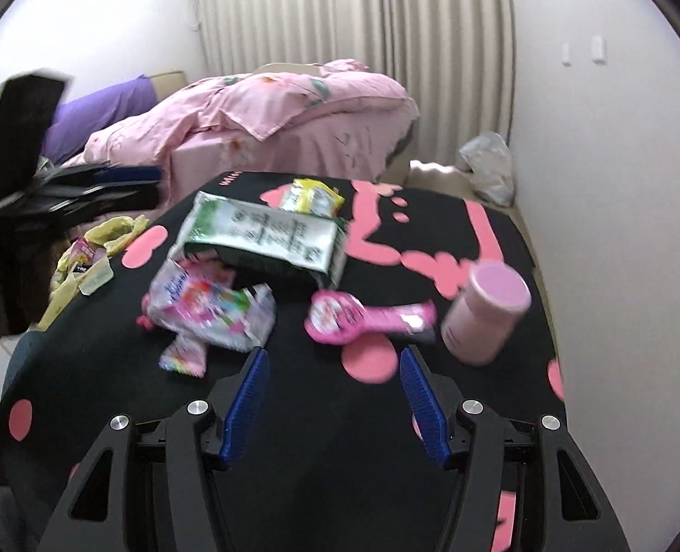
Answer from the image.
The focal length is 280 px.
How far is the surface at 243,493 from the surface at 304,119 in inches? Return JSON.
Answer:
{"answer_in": 22.1}
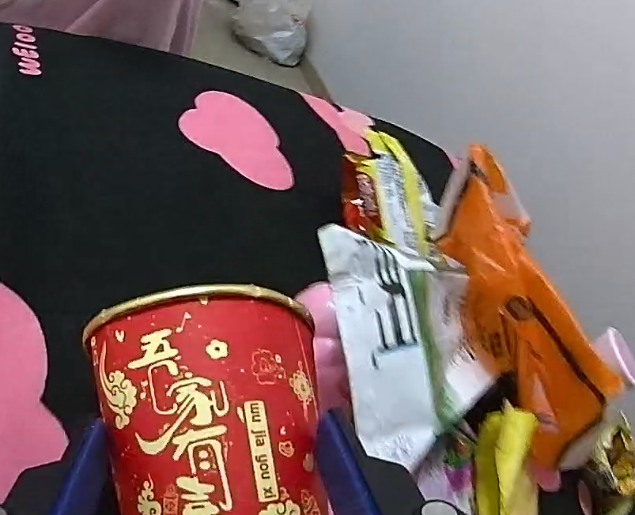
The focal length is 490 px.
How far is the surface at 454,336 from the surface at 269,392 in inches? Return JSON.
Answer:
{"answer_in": 4.3}
